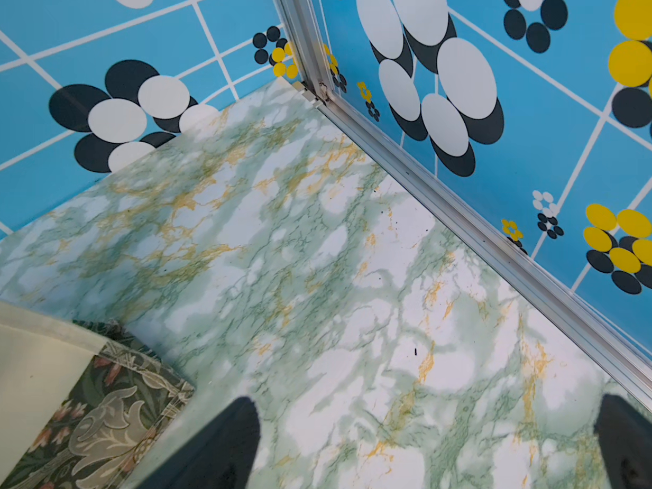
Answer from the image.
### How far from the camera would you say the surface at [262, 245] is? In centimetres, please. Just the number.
44.2

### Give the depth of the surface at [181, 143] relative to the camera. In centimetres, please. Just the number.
54.8

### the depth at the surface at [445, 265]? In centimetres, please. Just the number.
37.7

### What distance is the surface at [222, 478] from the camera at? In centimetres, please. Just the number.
9.5

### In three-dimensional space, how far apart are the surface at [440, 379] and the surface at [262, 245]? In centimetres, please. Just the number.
24.2

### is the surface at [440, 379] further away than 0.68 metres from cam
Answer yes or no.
No

